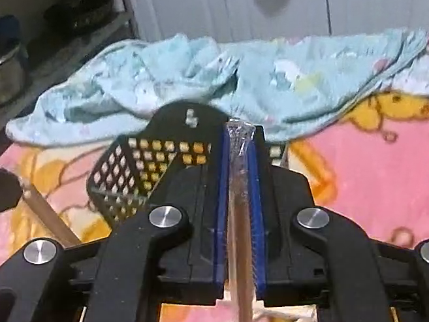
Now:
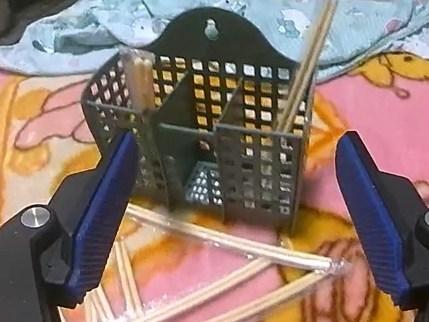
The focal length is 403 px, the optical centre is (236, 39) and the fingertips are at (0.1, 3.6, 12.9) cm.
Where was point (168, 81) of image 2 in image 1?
[162, 160]
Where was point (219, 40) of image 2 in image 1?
[198, 127]
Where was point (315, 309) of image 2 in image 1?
out of view
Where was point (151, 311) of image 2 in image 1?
out of view
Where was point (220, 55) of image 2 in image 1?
[202, 138]
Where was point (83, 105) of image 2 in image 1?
[88, 191]
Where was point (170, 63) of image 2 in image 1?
[161, 146]
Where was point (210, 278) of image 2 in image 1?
out of view
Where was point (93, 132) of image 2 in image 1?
[100, 211]
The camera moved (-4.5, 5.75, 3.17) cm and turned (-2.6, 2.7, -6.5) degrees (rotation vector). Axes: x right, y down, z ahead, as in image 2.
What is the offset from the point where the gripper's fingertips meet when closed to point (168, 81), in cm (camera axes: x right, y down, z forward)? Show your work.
Match in image 1: (162, 160)
Lens distortion: too large to triangulate
Estimated depth ≈ 35.9 cm
Right of the camera ≈ -6.2 cm
Down from the camera ≈ 3.8 cm
From the fingertips = (right, down, depth) − fingertips = (-6.2, 3.8, 35.9) − (0.1, 3.6, 12.9) = (-6.3, 0.2, 23.0) cm
Would closing now pinch that exact spot? no
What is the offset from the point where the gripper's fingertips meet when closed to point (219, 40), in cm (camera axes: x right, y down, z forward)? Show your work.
Match in image 1: (198, 127)
Lens distortion: small
Corrected for the turn = (198, 127) rotated by (2.6, -2.7, 6.5) degrees = (170, 103)
Parallax in y = 103 − 40 = 63 px
Pixels from centre = 103 − 39 = 64 px
Depth = (focal length × move down − pixels from centre × move ahead) ÷ parallax = (403 × 5.75 − 64 × 3.17) ÷ 63 = (2317.25 − 202.88) ÷ 63 = 2114.37 ÷ 63 = 33.6 cm
Right of the camera = (x − centre x) × depth ÷ focal length = (219 − 236) × 33.6 ÷ 403 = -1.4 cm
Down from the camera = (y − centre y) × depth ÷ focal length = (40 − 39) × 33.6 ÷ 403 = 0.1 cm
From the fingertips = (right, down, depth) − fingertips = (-1.4, 0.1, 33.6) − (0.1, 3.6, 12.9) = (-1.5, -3.5, 20.7) cm
Would closing now pinch that exact spot? no
